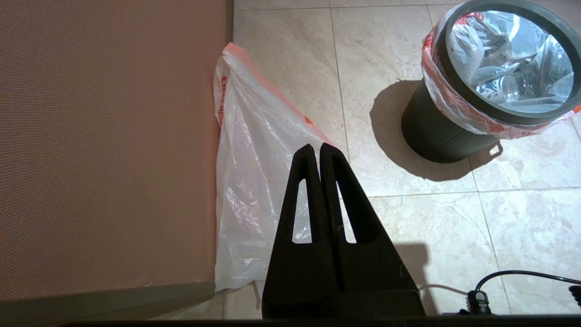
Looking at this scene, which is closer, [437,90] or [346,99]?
[437,90]

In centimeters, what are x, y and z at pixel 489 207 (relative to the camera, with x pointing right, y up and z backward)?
(47.9, -9.8, -70.4)

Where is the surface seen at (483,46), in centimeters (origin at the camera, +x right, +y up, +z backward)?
(36.6, 22.6, -55.6)

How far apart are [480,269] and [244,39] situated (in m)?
0.846

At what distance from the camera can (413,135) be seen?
71.9cm

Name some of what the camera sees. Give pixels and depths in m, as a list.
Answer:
- bin [435, 132]: 0.628 m
- new bag [258, 181]: 0.523 m
- full trash bag [504, 45]: 0.553 m

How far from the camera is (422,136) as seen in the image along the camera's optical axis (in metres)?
0.686

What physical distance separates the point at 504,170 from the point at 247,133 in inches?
25.48

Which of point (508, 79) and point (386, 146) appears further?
point (386, 146)

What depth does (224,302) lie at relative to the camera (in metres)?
0.637

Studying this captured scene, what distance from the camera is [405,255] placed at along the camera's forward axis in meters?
0.672

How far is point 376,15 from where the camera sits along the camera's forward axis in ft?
3.020

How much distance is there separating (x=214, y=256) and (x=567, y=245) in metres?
0.782

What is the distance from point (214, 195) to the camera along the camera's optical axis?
1.671 ft

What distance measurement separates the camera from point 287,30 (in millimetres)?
880

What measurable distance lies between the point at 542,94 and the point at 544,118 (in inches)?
5.29

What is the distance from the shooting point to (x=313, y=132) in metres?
0.650

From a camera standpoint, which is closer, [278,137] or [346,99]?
[278,137]
